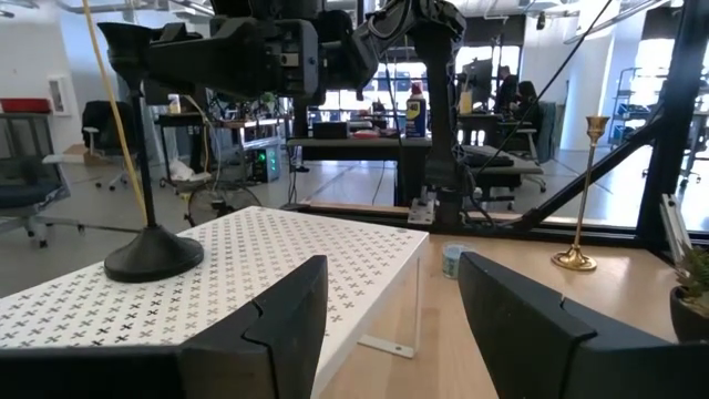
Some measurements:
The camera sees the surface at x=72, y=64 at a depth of 473 centimetres.
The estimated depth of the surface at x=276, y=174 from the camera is 487 centimetres.
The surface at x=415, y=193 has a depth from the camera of 107 centimetres.
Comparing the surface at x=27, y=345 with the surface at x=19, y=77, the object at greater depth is the surface at x=19, y=77.
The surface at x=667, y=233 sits 58 centimetres from the camera.
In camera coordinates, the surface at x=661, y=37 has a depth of 416 centimetres.
